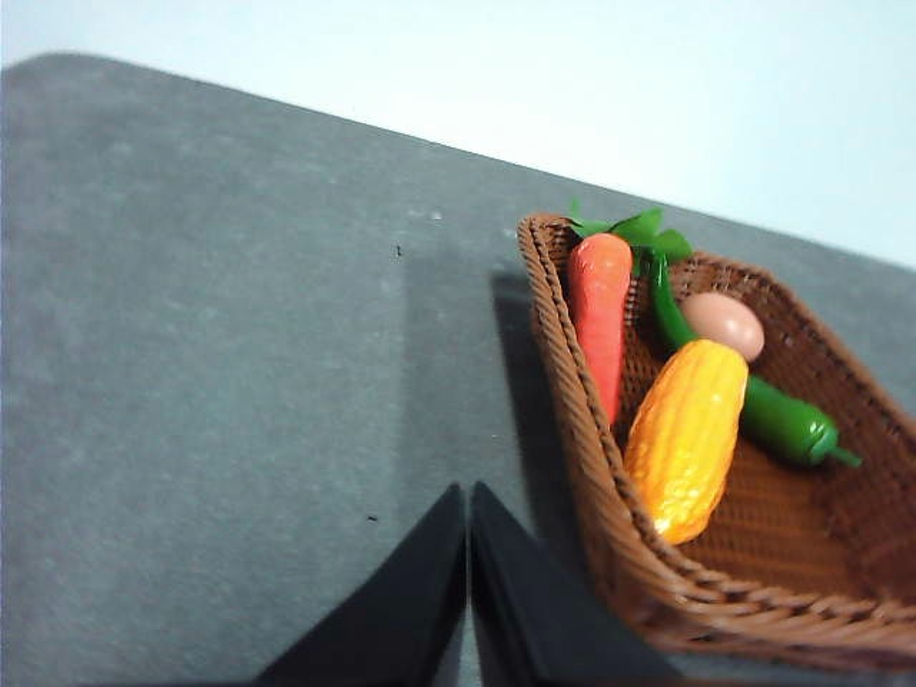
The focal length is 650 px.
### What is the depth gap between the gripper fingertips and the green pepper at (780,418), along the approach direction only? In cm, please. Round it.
21 cm

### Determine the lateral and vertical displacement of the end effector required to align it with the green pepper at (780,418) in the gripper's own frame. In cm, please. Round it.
Right: 17 cm / down: 9 cm

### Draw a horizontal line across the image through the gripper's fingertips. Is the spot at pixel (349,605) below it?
Yes

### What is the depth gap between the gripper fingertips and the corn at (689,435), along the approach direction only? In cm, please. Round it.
15 cm

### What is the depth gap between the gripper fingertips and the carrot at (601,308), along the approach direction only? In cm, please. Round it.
25 cm

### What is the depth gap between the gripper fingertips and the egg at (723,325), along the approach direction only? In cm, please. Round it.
29 cm

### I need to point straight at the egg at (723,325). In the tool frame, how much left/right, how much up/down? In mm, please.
Right: 161 mm / down: 64 mm

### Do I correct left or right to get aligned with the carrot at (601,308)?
Right

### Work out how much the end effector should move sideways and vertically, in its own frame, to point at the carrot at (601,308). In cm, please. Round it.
Right: 7 cm / down: 4 cm

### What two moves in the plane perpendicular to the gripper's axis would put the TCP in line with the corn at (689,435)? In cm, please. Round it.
Right: 10 cm / down: 7 cm

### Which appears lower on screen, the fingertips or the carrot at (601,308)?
The fingertips

